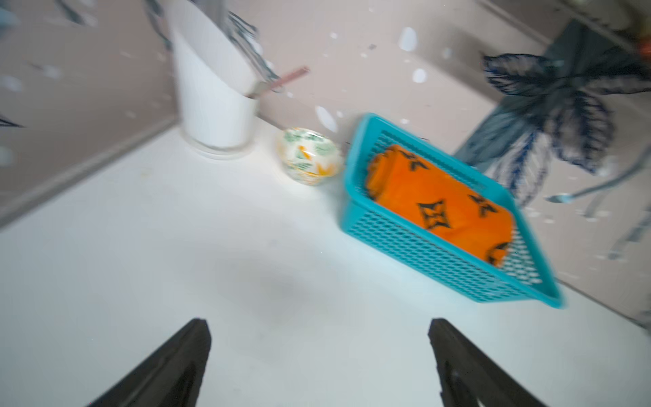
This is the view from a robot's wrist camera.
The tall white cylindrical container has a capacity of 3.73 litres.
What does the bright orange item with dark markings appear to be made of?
It appears to be made of fabric.
Ignore everything else; how wide is the basket at <422, 260> in centimeters?
34.8
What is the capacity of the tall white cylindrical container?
The capacity of the container is 3.73 litres.
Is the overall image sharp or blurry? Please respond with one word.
Blurry
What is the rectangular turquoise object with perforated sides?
It is an open basket.
